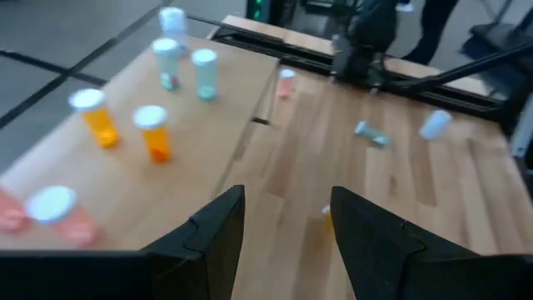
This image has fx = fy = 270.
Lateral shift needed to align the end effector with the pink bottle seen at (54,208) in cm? Left: 15.3 cm.
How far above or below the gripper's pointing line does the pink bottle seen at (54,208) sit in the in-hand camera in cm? Down: 4.1 cm.
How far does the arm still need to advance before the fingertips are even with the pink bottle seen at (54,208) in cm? 5.7 cm.
